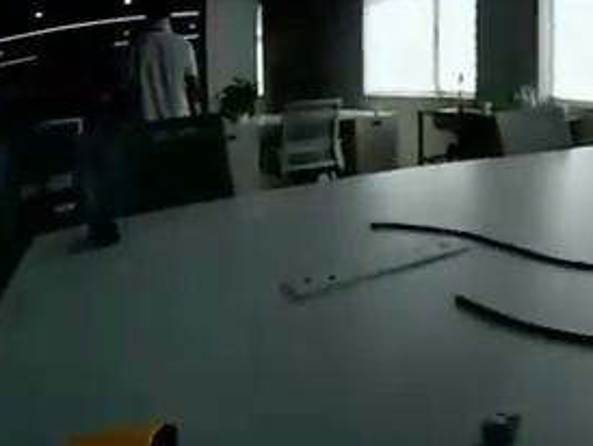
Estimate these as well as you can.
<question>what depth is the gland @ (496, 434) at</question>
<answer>approx. 28.5 centimeters</answer>
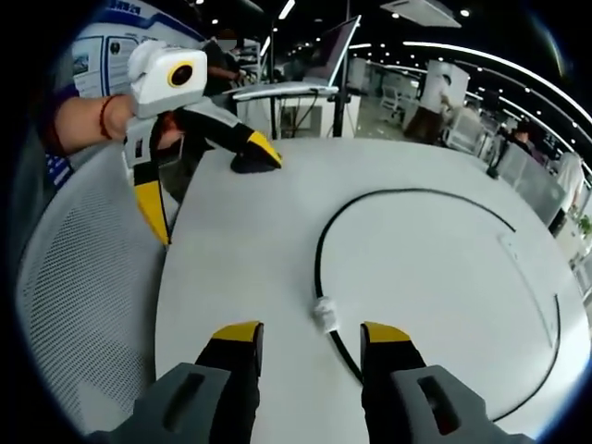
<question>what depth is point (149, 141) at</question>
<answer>approx. 11.7 centimeters</answer>
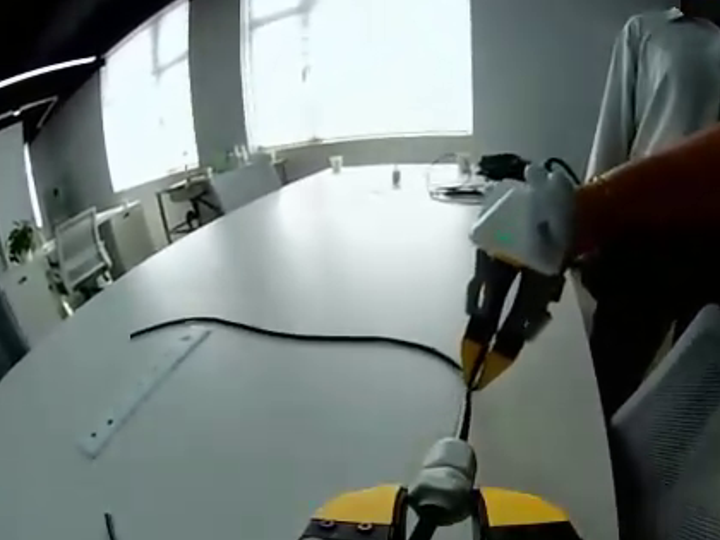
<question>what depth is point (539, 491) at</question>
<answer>approx. 23.5 centimeters</answer>
